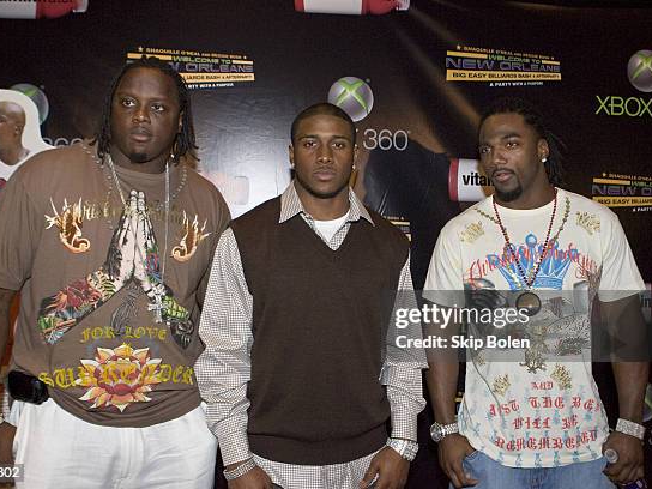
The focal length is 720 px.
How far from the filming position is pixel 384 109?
132 inches

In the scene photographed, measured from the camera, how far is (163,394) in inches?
83.3

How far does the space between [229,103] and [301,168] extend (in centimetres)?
129

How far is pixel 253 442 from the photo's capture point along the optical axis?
207cm

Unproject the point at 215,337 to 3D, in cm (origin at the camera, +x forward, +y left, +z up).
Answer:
(206, 32, -27)

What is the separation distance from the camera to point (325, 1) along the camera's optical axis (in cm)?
331

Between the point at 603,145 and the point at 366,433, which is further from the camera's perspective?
the point at 603,145

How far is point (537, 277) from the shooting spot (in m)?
2.24

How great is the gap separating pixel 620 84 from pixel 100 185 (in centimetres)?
253

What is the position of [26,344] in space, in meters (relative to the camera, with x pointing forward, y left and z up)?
(2.09, 0.87, -0.29)

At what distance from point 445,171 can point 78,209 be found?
181cm

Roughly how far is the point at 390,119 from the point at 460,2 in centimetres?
64

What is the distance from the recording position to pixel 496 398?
219cm

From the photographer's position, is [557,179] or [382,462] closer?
[382,462]

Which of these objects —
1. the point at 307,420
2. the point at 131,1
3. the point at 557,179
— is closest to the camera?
the point at 307,420

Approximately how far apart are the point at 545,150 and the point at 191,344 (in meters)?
1.31

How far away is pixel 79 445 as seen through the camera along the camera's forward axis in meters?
2.02

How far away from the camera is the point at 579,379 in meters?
2.18

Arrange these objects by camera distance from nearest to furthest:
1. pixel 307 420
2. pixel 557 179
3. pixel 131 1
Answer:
pixel 307 420
pixel 557 179
pixel 131 1

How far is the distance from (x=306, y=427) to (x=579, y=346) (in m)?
0.87

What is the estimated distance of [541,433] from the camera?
7.09 feet

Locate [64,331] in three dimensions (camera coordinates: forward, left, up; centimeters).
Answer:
(206, 75, -25)

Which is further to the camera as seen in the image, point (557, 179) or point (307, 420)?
point (557, 179)
